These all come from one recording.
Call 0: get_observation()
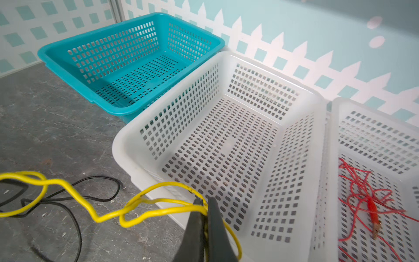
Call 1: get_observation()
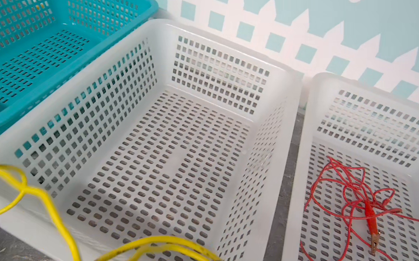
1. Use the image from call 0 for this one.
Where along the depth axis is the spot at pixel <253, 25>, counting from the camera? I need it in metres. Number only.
0.397
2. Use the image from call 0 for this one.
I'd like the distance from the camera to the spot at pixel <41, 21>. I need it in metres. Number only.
0.448
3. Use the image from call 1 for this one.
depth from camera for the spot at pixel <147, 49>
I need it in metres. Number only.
0.407
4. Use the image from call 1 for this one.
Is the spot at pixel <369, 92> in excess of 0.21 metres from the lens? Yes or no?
yes
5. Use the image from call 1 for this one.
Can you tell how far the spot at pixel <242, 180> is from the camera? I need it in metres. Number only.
0.347
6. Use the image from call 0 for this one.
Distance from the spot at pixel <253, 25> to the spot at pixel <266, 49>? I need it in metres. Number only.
0.070
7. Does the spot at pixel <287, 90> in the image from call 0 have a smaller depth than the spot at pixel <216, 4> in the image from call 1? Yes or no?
yes
